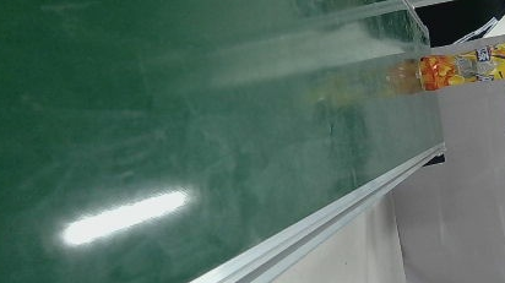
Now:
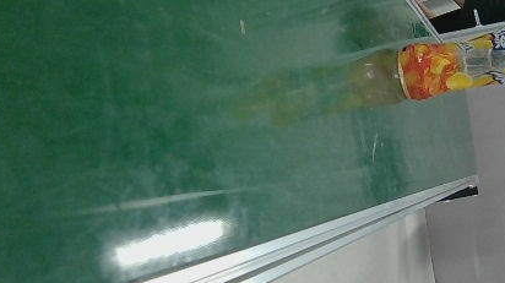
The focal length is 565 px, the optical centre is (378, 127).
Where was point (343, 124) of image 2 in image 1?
[317, 102]
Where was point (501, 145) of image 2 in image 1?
[467, 110]
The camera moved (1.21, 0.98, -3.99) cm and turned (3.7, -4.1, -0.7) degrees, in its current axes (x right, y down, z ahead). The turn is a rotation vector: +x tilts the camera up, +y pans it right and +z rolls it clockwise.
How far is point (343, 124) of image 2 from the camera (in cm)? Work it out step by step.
In image 1: (317, 102)
Lens distortion: small
With the camera's turn undone = (317, 102) rotated by (-3.7, 4.1, 0.7) degrees = (358, 138)
Parallax in x = 358 - 343 = 15 px
Pixels from centre = 358 - 378 = -20 px
Depth = (focal length * move right - pixels from centre * move ahead) / parallax = (565 * 1.21 - (-20) * (-3.99)) / 15 = (683.65 - 79.8) / 15 = 603.85 / 15 = 40.3 cm
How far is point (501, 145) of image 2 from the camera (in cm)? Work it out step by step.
In image 1: (467, 110)
Lens distortion: small
With the camera's turn undone = (467, 110) rotated by (-3.7, 4.1, 0.7) degrees = (509, 148)
Parallax in x = 509 - 501 = 8 px, too small to triangulate
Depth: about 164.5 cm
